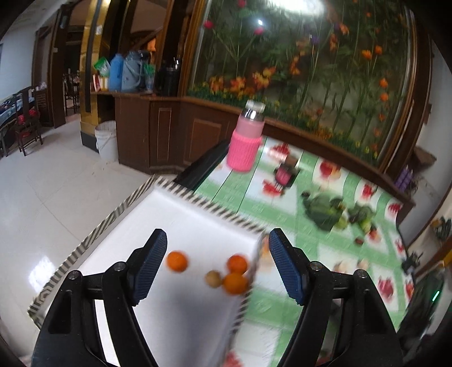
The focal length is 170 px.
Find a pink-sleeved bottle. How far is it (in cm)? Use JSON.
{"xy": [247, 135], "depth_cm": 41.4}
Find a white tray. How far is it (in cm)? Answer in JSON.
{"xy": [186, 319], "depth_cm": 16.9}
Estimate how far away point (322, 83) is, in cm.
92.9
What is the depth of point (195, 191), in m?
0.375
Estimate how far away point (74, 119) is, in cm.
238.1
